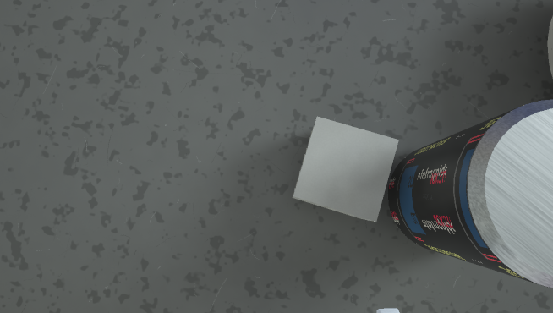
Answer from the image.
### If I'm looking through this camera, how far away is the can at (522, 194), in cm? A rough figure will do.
~14 centimetres

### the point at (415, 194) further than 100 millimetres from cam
yes

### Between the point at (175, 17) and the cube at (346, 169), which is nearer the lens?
the cube at (346, 169)

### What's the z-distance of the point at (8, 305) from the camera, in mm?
~261 millimetres

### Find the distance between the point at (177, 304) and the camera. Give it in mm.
~258 millimetres

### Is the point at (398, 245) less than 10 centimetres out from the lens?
no

